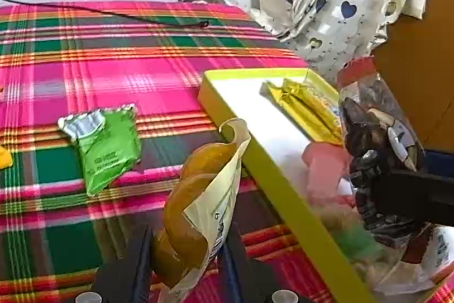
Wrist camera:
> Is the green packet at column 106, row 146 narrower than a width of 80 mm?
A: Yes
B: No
A: Yes
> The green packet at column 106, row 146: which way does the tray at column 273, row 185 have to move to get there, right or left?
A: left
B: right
A: left
